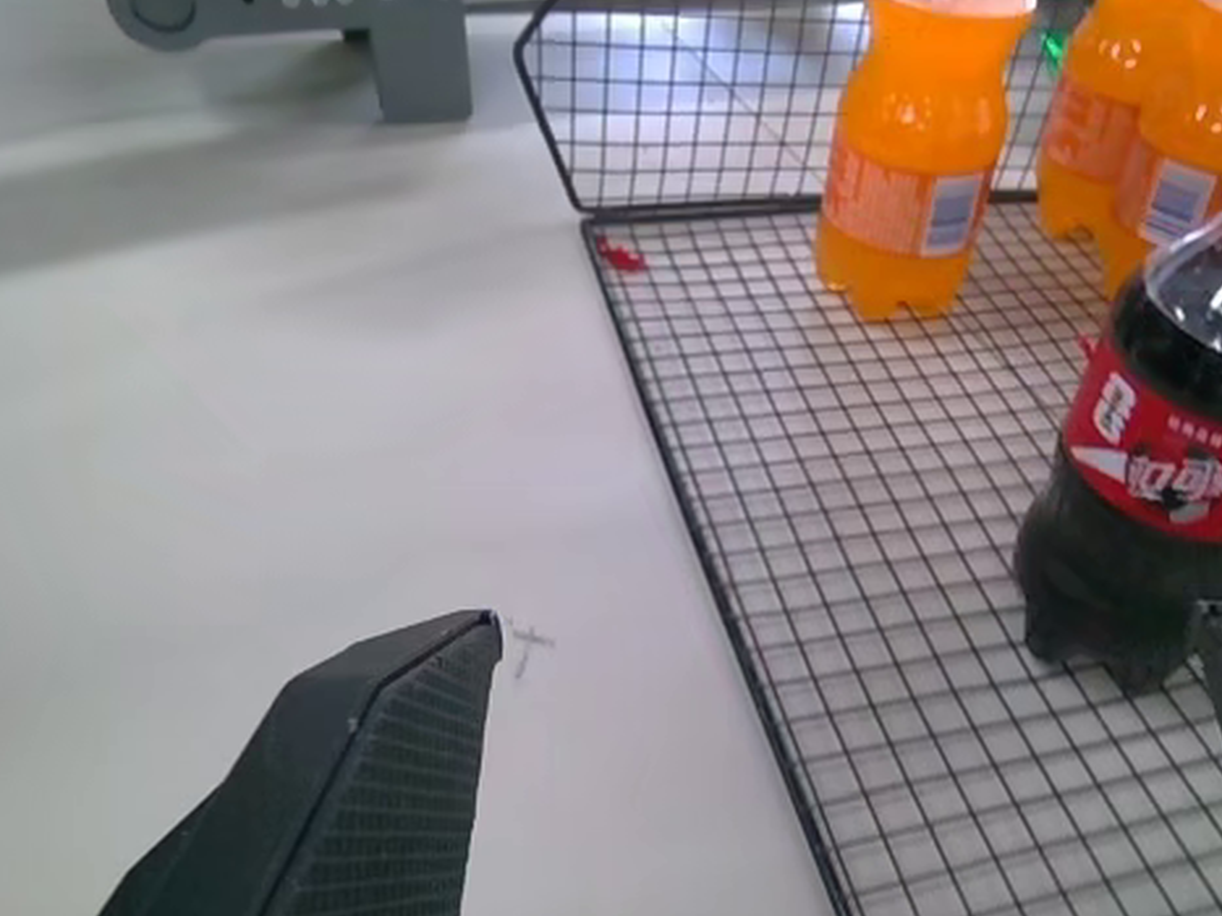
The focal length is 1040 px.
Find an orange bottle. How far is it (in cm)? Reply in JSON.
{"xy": [925, 105], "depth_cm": 34.7}
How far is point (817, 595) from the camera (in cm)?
30.6
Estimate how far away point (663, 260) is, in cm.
42.5
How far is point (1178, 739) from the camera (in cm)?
28.3
